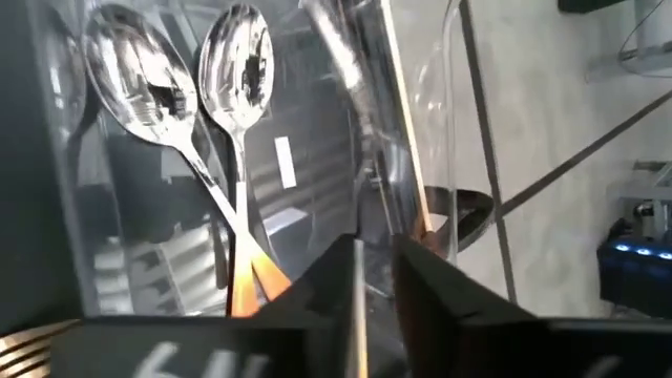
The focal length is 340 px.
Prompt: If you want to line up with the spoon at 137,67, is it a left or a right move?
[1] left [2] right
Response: 1

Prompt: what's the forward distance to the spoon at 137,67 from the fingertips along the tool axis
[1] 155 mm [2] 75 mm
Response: 2

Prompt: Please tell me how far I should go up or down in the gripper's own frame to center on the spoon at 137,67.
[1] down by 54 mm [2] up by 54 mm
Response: 2

